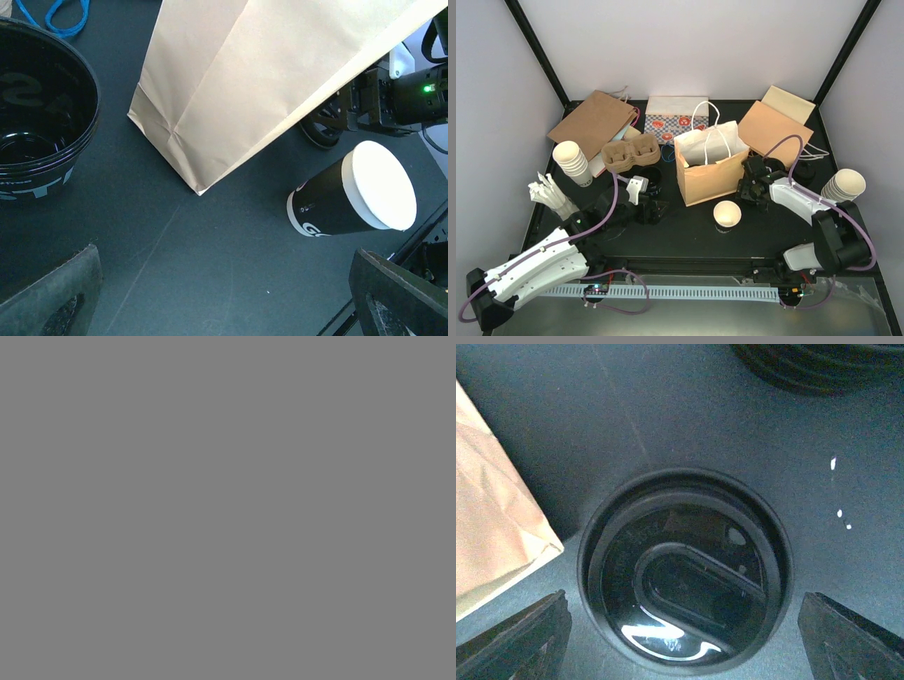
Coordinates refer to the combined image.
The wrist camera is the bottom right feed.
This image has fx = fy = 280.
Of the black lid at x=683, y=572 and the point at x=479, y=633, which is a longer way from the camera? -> The point at x=479, y=633
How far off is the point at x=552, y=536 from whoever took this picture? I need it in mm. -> 113 mm
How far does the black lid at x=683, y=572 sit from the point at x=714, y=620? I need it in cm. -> 2.1 cm
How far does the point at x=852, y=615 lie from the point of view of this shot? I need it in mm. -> 72 mm
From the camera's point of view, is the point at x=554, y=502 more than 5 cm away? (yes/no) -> Yes
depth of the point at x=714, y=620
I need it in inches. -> 4.0 in
